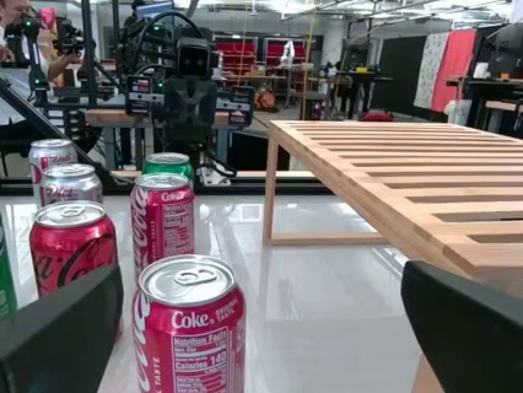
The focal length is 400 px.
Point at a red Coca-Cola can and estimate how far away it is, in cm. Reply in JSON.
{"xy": [161, 195], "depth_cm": 38.5}
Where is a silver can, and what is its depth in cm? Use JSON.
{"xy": [69, 183], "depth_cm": 41.5}
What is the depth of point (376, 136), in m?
0.41
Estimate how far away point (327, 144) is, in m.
0.37
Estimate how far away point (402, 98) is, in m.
4.48
